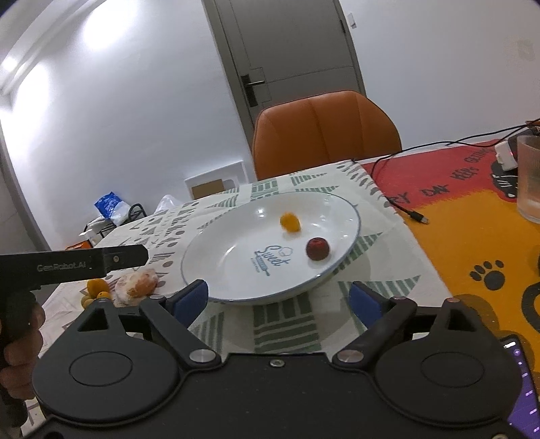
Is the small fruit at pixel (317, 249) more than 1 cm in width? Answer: Yes
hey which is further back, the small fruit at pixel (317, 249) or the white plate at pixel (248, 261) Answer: Seen from the camera, of the small fruit at pixel (317, 249) and the white plate at pixel (248, 261) the further one is the white plate.
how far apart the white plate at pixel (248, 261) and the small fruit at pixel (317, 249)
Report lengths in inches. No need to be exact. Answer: The distance from the white plate at pixel (248, 261) to the small fruit at pixel (317, 249) is 4 in.
